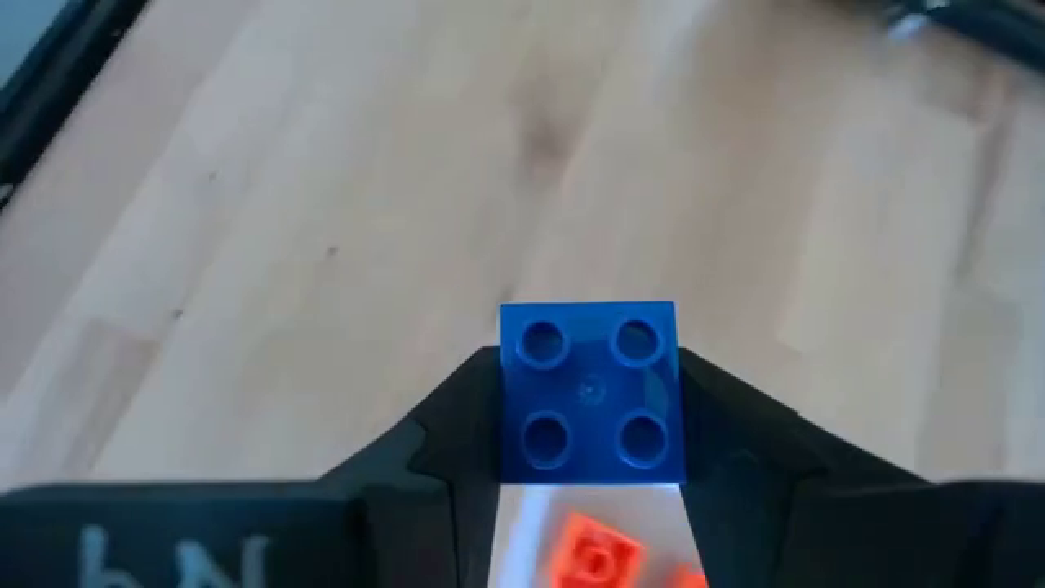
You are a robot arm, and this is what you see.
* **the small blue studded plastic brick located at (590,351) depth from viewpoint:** 4 inches.
